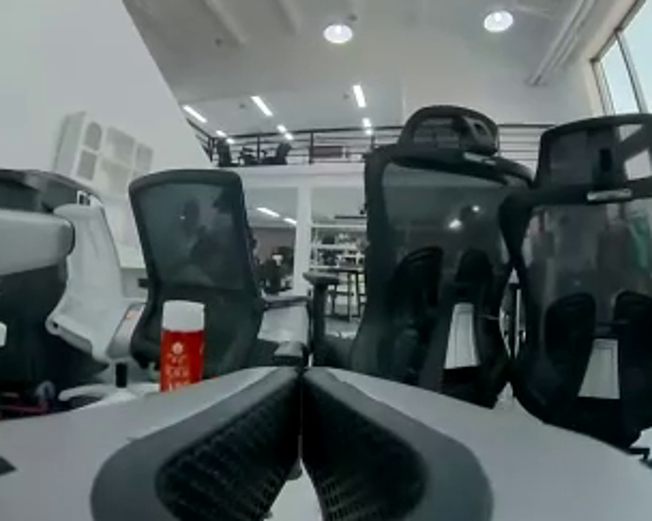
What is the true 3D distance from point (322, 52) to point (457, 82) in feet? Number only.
8
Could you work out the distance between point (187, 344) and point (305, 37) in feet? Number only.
21
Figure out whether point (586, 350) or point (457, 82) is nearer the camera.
point (586, 350)
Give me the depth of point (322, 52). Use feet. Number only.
17
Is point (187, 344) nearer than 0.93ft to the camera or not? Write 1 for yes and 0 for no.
0
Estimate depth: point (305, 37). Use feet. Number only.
17
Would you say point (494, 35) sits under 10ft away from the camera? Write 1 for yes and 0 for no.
0
